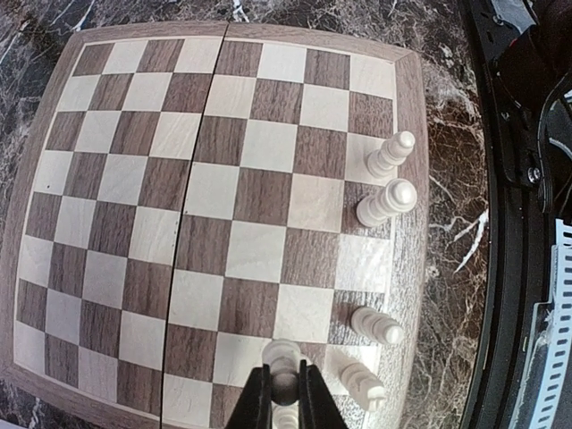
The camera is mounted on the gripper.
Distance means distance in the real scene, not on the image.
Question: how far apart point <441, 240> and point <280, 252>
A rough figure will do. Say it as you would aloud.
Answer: one hundred sixteen millimetres

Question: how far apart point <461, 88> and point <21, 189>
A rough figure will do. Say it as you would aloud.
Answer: three hundred fifty-seven millimetres

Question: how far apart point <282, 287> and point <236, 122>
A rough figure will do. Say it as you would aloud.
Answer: ninety-eight millimetres

